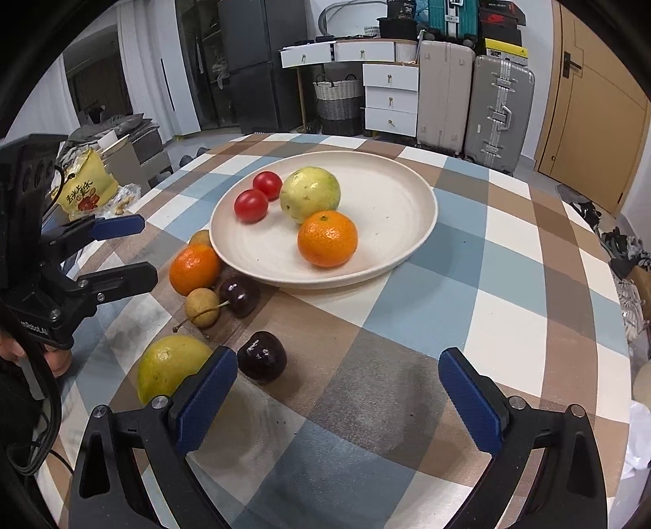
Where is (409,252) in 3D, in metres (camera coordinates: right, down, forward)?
(0.052, -0.021, 0.174)

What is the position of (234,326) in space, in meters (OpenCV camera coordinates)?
(-0.081, 0.035, 0.182)

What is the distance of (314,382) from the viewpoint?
0.151m

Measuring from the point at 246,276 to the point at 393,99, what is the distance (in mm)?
1802

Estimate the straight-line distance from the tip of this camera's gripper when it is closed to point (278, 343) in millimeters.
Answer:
43

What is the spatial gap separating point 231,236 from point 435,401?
0.749 feet

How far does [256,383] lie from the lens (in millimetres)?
152

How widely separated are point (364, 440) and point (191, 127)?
389.3cm

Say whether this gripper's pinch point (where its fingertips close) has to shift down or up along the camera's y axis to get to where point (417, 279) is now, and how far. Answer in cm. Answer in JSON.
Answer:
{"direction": "up", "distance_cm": 3.8}

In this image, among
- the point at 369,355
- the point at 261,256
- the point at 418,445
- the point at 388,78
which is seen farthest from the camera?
the point at 388,78

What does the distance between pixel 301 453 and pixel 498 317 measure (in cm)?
17.4

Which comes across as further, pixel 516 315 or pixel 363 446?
pixel 516 315

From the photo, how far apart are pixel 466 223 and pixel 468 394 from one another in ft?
0.705

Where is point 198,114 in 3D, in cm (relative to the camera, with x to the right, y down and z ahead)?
(-182.2, -219.7, 235.1)

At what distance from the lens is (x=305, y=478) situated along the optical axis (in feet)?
0.365

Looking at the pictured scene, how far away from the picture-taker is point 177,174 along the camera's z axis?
417mm

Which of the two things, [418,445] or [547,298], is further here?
[547,298]

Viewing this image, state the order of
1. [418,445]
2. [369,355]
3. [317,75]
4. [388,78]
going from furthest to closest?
[317,75]
[388,78]
[369,355]
[418,445]

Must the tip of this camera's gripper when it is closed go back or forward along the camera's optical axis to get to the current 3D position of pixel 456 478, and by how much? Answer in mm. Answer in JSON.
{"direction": "back", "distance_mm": 28}

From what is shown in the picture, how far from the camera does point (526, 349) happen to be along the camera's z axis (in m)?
0.148

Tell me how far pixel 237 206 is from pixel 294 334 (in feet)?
0.499

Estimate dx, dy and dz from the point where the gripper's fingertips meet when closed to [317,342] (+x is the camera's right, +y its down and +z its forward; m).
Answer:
(-0.015, 0.006, 0.041)

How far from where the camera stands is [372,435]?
0.127m

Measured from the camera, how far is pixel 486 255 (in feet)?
0.692

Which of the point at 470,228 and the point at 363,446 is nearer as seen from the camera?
the point at 363,446

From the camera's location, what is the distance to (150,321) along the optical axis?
7.43 inches

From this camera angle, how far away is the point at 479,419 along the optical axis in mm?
67
